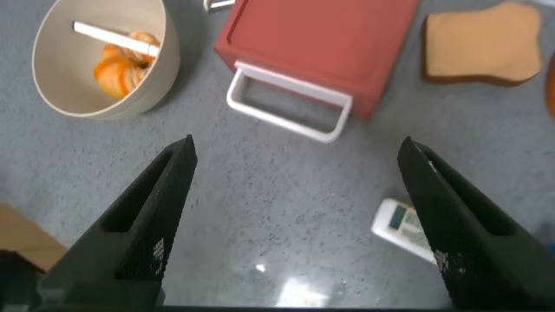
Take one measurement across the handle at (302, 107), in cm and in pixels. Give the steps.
Real size ≈ 14.8 cm
Endpoints: (230, 85), (345, 121)
Apparent size = √((345 − 230)² + (121 − 85)²) = 121 px
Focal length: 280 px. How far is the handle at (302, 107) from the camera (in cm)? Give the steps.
Distance from the camera = focal length × real size / apparent size = 280 × 14.8 / 121 = 34.2 cm
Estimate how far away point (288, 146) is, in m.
0.368
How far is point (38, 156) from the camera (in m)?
0.461
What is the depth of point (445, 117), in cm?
33.1
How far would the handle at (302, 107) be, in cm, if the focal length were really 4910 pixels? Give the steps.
Distance from the camera = focal length × real size / apparent size = 4910 × 14.8 / 121 = 600.6 cm
